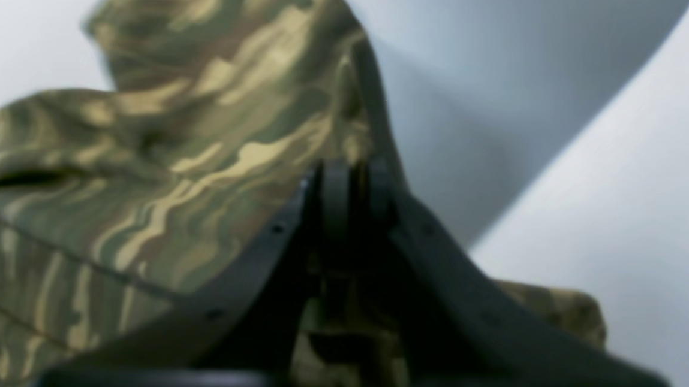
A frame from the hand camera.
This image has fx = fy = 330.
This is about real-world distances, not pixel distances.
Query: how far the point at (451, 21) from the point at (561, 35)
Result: My estimate is 5.1 cm.
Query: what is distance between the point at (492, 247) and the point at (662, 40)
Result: It comes to 11.8 cm.
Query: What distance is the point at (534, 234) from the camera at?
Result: Estimated at 15.1 cm.
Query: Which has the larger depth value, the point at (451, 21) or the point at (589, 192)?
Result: The point at (451, 21) is more distant.
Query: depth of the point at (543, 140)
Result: Depth: 15.3 cm.
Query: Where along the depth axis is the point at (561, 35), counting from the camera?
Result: Looks like 15.3 cm.
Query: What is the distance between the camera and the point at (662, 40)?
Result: The camera is 14.2 cm from the point at (662, 40).
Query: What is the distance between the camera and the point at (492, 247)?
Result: Its depth is about 15.5 cm.
